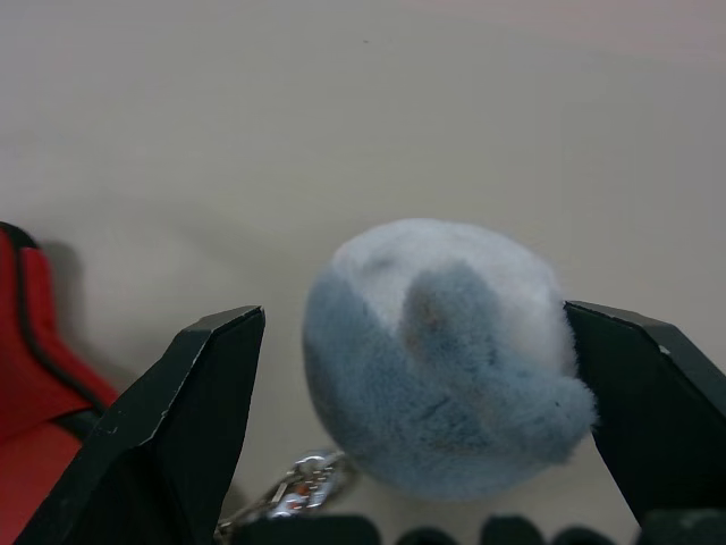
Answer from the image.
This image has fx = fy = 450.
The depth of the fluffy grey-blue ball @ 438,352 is 74 mm.
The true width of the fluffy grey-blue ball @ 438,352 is 55 mm.
